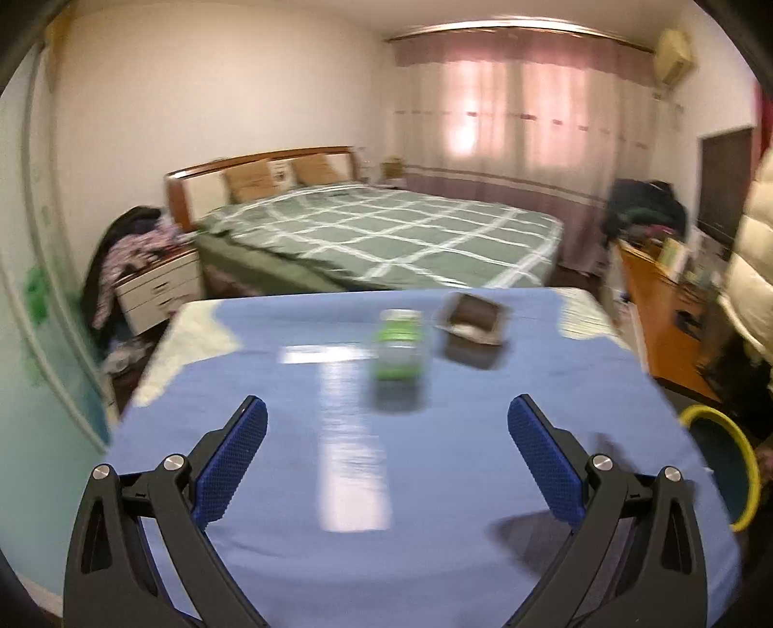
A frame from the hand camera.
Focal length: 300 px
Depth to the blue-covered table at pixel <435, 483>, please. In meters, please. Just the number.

0.189

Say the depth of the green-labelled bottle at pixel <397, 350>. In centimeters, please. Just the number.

25.8

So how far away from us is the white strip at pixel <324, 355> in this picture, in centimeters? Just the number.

31.5

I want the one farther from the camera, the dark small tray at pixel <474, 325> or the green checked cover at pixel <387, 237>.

green checked cover

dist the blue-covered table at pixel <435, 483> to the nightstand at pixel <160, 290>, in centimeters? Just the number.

189.6

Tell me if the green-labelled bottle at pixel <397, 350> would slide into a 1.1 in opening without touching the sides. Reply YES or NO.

NO.

